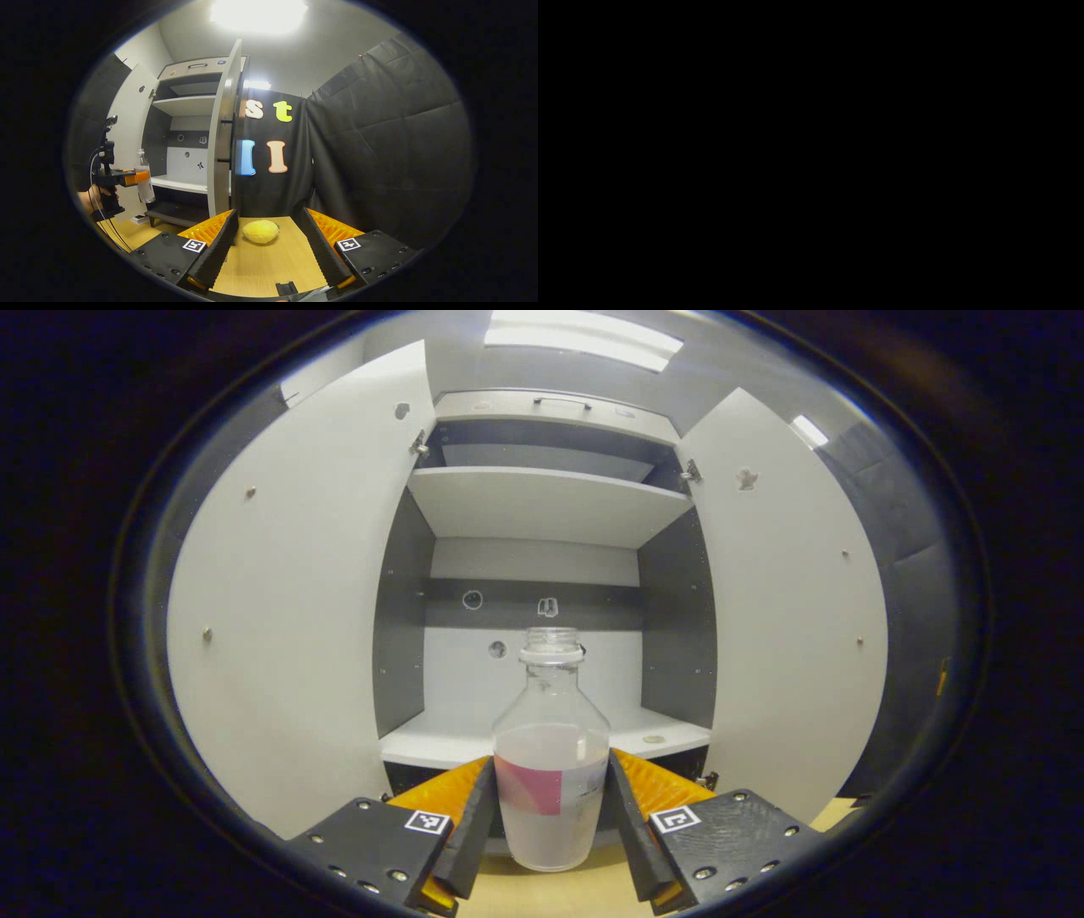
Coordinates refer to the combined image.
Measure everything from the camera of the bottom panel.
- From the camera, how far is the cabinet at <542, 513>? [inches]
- about 20.0 in
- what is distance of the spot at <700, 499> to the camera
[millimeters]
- about 381 mm
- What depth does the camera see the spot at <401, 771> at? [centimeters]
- about 31.4 cm
